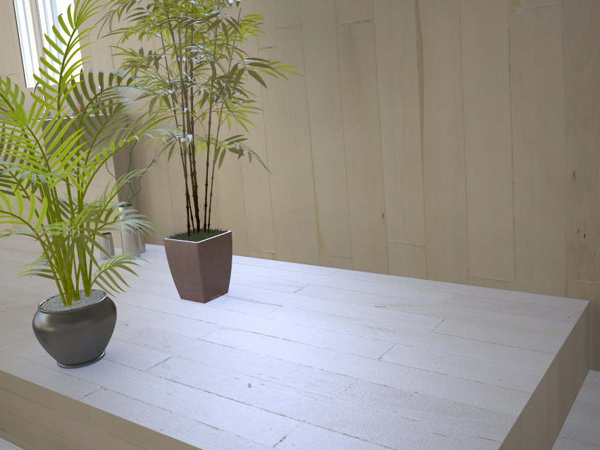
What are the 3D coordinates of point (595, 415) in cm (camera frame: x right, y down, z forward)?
(94, 61, 193)

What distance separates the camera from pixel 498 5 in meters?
2.11

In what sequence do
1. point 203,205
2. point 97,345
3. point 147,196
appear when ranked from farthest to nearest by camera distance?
point 147,196
point 203,205
point 97,345

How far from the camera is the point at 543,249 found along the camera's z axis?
2.22m

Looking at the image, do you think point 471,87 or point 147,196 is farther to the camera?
point 147,196

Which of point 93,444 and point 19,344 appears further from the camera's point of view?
point 19,344

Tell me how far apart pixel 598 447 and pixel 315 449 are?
35.8 inches

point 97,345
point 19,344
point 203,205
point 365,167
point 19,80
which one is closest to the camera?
point 97,345

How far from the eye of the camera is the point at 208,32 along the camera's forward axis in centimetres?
241

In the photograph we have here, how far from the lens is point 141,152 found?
11.3 ft

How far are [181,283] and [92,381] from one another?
697 millimetres

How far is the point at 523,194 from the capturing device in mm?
2218

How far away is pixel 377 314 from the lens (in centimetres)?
220

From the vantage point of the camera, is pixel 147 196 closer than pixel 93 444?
No

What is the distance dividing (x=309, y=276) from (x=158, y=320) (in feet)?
2.34

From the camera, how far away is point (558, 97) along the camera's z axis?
2066 millimetres

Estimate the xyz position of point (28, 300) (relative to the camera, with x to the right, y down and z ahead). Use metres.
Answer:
(-1.20, 0.33, 2.71)

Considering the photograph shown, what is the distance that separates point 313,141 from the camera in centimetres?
272

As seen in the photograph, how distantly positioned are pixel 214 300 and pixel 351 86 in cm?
107

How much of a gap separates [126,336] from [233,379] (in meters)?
0.59

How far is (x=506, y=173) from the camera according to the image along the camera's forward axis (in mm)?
2238

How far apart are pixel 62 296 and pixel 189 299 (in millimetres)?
679

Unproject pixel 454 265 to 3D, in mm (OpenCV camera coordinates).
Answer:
(632, 164, 2449)
